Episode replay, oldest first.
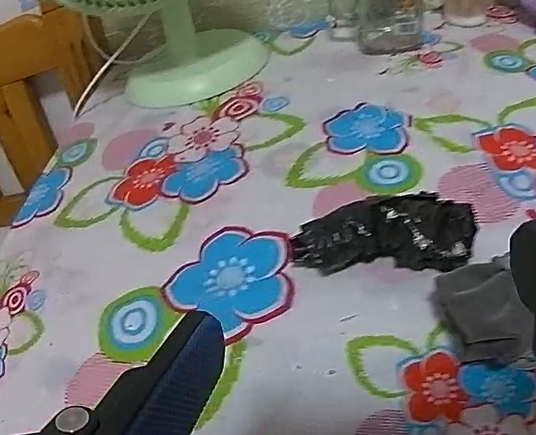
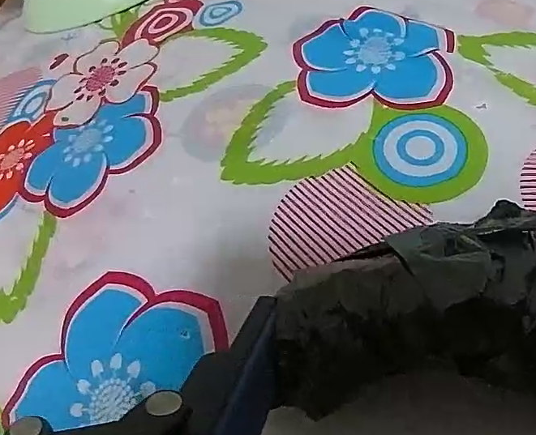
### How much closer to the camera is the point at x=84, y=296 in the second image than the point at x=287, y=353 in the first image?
8.7 centimetres

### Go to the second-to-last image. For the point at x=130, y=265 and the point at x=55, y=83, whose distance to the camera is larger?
the point at x=55, y=83

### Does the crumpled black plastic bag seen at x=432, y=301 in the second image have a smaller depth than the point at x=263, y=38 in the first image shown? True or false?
true

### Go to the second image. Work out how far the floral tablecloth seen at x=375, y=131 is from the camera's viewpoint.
18.4 centimetres

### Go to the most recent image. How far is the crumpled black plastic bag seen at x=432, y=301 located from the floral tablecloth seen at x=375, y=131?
9.8 centimetres

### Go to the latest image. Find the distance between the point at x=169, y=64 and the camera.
24.8 centimetres

